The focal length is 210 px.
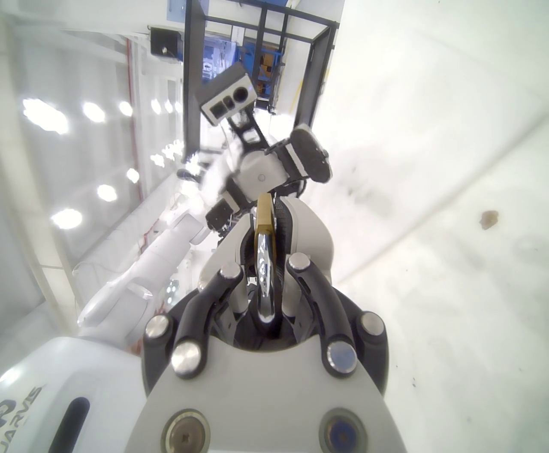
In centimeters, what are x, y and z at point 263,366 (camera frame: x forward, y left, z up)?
(5.7, 0.2, -4.1)

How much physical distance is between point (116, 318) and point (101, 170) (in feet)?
15.352

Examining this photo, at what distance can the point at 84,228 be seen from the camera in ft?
11.796

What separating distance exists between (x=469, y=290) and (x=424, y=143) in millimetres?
138

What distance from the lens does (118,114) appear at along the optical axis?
3.979 m

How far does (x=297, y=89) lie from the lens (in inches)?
140.52

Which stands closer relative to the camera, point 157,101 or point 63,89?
point 63,89

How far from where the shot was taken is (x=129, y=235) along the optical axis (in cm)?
448.3

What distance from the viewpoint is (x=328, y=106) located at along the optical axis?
0.438 m

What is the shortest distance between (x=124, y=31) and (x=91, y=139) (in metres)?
1.835

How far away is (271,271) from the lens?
0.100 metres

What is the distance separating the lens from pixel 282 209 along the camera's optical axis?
0.114 meters

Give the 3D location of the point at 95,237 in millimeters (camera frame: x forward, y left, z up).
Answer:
(3860, 3358, -339)

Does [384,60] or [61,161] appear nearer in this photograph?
[384,60]

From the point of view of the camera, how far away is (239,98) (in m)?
0.232

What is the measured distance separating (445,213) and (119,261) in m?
5.276

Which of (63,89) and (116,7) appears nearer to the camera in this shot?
(116,7)
